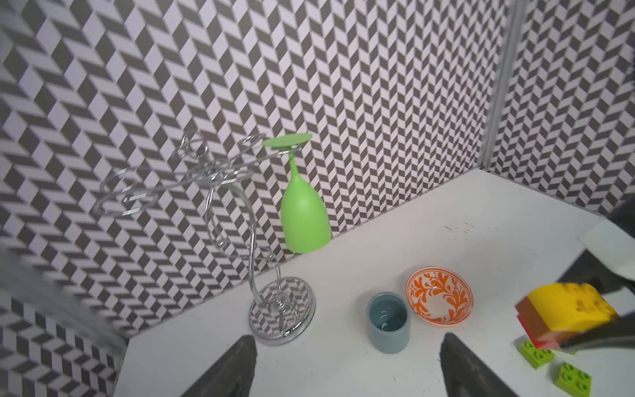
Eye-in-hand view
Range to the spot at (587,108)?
0.559 m
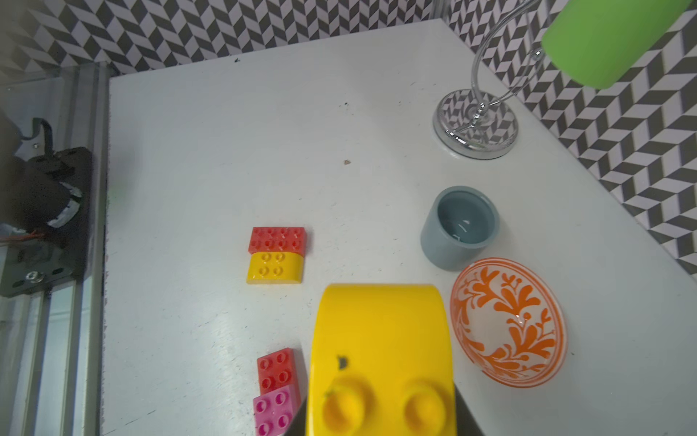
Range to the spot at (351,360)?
0.065 m
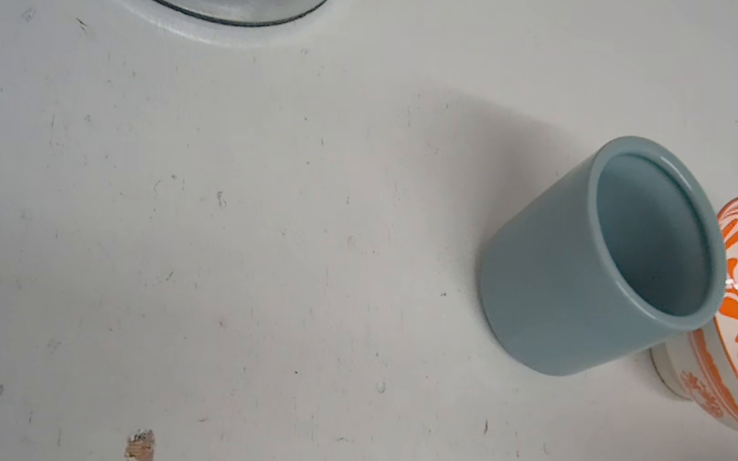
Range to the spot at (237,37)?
0.291 m
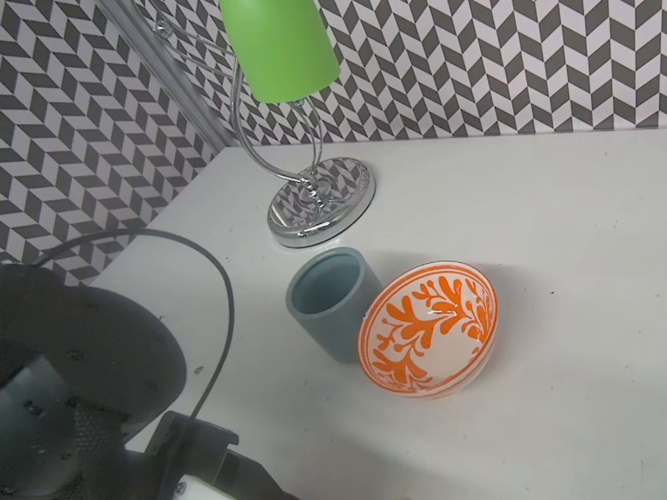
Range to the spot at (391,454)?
0.326 m
